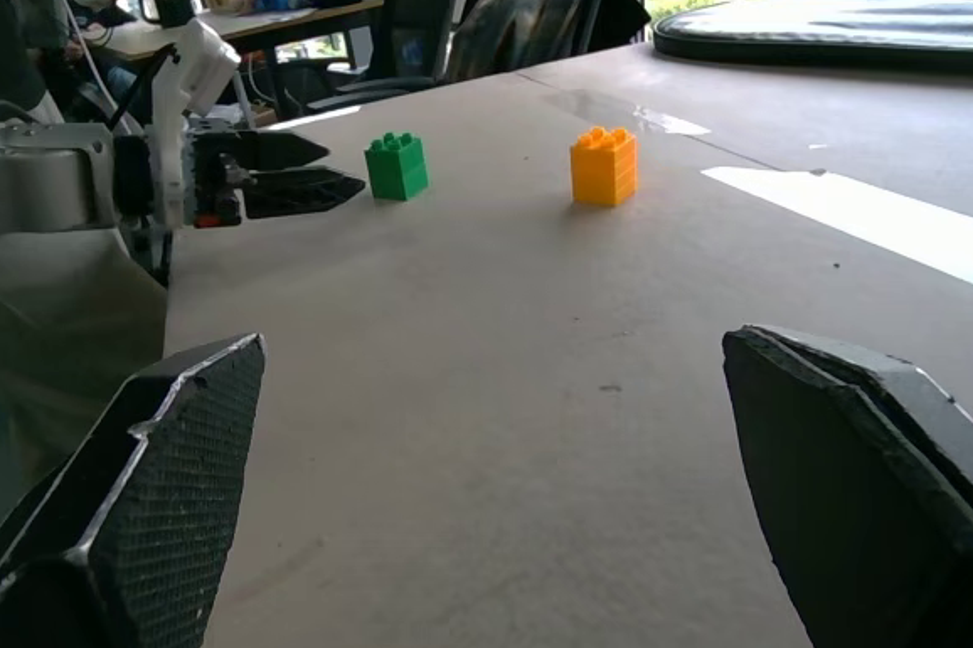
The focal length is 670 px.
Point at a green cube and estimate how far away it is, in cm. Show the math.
Position in the image: (394, 164)
Edge pixels: (390, 133), (402, 199)
Apparent size = √((402 − 390)² + (199 − 133)²) = 67 px
Physical size ≈ 4.7 cm
Distance from the camera = focal length × physical size / apparent size = 670 × 4.7 / 67 = 47.0 cm
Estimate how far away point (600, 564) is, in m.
0.195
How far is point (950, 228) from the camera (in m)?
0.324
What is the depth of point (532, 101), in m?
0.671
